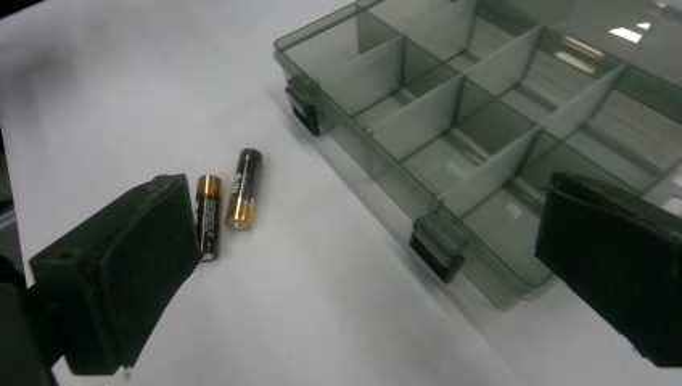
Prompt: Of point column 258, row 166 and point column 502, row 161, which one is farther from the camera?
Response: Point column 258, row 166.

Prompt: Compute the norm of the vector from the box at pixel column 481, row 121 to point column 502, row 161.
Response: Around 4.0 cm.

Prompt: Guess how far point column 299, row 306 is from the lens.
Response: Around 16.8 cm.

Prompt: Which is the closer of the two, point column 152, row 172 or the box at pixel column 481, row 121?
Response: The box at pixel column 481, row 121.

